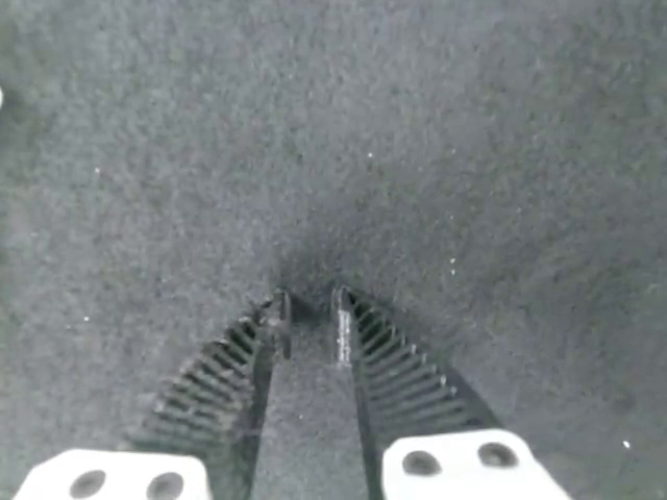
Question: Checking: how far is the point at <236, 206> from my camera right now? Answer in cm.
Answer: Roughly 11.4 cm.

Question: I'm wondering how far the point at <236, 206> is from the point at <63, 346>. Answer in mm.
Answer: I get 61 mm.

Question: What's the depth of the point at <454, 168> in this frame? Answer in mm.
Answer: Roughly 112 mm from the viewpoint.

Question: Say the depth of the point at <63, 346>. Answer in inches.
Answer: That's 5.0 in.

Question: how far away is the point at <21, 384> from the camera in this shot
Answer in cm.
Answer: Estimated at 13.0 cm.

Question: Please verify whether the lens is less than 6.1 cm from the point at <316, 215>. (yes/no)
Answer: No

